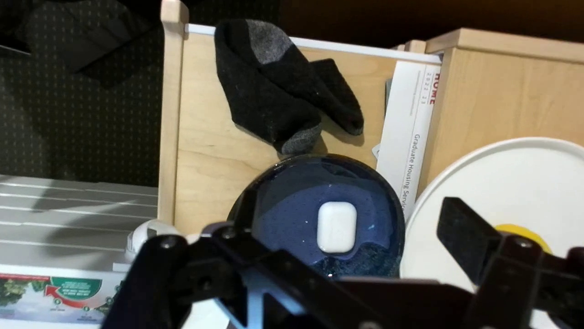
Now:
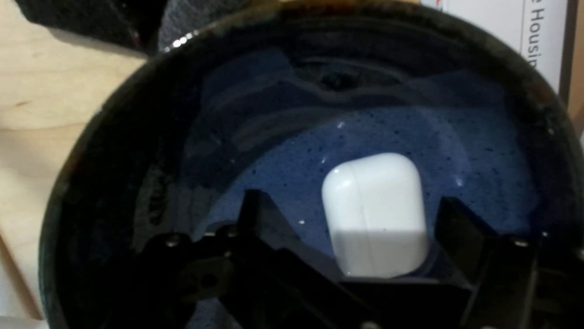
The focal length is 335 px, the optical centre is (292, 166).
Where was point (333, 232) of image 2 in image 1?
[318, 229]
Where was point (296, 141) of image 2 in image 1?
[313, 188]
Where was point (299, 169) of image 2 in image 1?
[311, 199]
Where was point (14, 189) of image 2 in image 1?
[191, 177]
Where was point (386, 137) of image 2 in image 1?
[347, 195]
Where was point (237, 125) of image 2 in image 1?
[295, 177]
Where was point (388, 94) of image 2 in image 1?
[351, 180]
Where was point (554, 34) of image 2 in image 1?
[416, 173]
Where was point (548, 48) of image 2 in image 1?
[414, 178]
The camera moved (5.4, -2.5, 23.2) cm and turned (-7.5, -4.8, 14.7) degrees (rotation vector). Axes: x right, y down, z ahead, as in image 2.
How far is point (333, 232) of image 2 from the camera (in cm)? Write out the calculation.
Match in image 1: (318, 229)
Lens distortion: small
With the camera's turn undone = (318, 229) rotated by (7.5, 4.8, -14.7) degrees = (355, 173)
Parallax in y = 173 - 232 = -59 px
Pixels from centre = 173 - 166 = 7 px
Depth = (focal length * move down - pixels from centre * move ahead) / parallax = (335 * (-2.5) - 7 * 23.2) / (-59) = (-837.5 - 162.4) / (-59) = -999.9 / (-59) = 16.9 cm
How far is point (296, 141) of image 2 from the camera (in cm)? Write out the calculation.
Match in image 1: (313, 188)
Lens distortion: small
With the camera's turn undone = (313, 188) rotated by (7.5, 4.8, -14.7) degrees = (340, 135)
Parallax in x = 340 - 296 = 44 px
Pixels from centre = 340 - 292 = 48 px
Depth = (focal length * move right - pixels from centre * move ahead) / parallax = (335 * 5.4 - 48 * 23.2) / 44 = (1809 - 1113.6) / 44 = 695.4 / 44 = 15.8 cm
